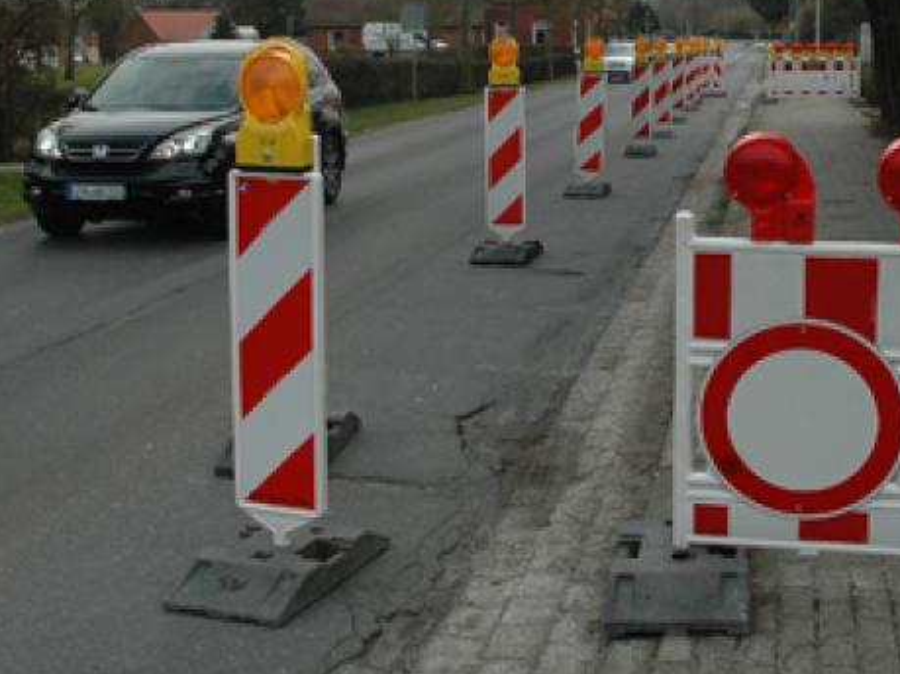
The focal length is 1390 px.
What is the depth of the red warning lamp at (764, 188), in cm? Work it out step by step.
Edge pixels: (768, 131), (768, 241)
Actual span ≈ 30.1 cm
Span in pixels = 241 - 131 = 110 px
Distance = focal length · actual span / span in pixels = 1390 · 30.1 / 110 = 380.4 cm
